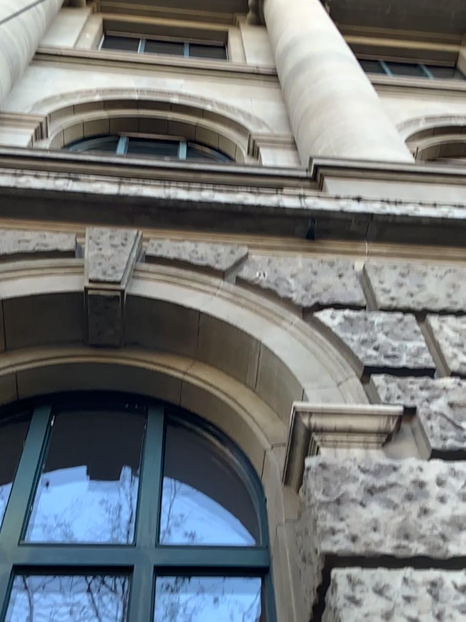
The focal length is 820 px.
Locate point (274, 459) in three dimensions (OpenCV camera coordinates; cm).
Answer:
(18, 64, 354)

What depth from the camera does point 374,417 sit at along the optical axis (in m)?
3.20

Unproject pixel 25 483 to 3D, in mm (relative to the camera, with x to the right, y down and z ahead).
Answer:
(-1039, 863, 4161)

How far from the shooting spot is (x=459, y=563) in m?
2.58

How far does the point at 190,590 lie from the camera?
3.26 metres

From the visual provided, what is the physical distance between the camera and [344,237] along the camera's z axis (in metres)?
4.55

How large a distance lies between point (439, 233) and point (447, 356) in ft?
3.89

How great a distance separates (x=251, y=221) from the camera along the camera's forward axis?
14.8 feet

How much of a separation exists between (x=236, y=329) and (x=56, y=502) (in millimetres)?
1661

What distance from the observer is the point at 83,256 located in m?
4.15

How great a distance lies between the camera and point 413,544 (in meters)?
2.63

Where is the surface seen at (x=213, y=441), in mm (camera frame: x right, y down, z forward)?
(-95, 637, 4026)

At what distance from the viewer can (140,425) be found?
4.04 meters

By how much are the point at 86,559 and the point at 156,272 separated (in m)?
1.50

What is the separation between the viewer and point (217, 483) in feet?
14.4
